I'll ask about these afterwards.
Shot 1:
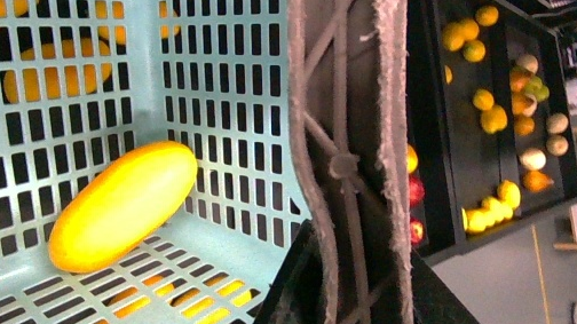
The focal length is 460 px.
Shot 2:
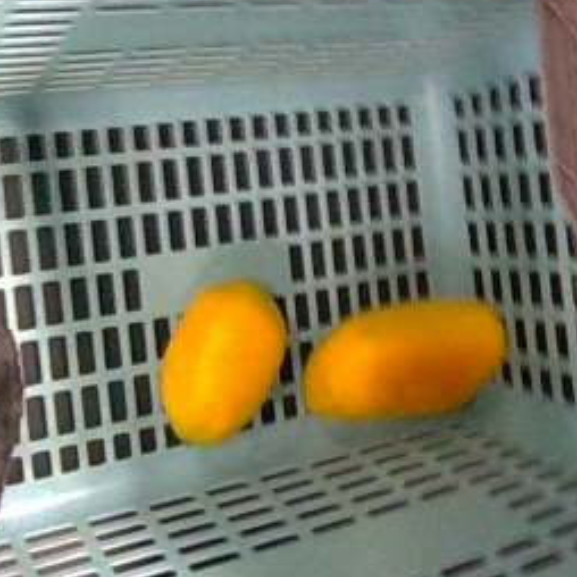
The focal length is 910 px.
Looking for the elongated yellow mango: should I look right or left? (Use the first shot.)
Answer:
Left.
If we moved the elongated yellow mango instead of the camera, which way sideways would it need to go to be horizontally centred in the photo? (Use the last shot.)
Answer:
Left.
